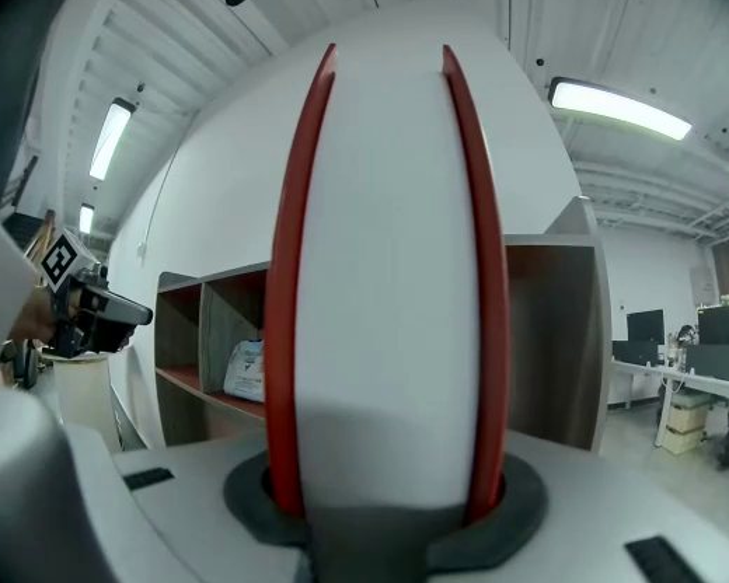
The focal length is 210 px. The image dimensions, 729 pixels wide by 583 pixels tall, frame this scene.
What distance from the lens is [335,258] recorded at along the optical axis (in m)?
0.062

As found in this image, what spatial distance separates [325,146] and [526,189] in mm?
371

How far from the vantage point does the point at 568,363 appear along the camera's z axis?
0.572 feet

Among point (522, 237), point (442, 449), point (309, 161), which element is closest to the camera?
point (442, 449)

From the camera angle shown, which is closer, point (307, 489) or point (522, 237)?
point (307, 489)

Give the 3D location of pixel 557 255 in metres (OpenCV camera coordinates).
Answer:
(0.187, -0.039, 0.161)

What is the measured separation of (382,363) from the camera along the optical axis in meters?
0.054

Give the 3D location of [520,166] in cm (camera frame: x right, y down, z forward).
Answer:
(26.7, -22.8, 29.0)

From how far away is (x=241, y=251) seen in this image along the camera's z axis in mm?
506

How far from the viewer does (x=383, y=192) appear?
6.3cm

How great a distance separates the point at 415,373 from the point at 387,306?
0.019 metres

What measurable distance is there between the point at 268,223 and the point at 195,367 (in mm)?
437

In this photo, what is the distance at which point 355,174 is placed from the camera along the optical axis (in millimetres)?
66

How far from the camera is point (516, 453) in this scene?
5.2 cm

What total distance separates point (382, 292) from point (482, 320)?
29mm

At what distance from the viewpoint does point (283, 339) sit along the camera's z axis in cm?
5.8

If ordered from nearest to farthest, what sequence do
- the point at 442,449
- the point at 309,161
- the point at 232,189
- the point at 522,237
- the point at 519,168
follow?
the point at 442,449 → the point at 309,161 → the point at 522,237 → the point at 519,168 → the point at 232,189

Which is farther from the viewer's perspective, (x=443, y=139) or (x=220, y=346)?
(x=220, y=346)

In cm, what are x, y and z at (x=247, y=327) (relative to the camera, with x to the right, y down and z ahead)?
(-25.6, 7.4, 43.2)

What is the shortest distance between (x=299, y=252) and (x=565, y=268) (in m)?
0.266

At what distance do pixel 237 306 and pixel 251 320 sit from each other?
0.155 feet

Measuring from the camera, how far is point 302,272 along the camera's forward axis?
2.48 inches

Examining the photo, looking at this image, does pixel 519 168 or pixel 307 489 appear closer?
pixel 307 489
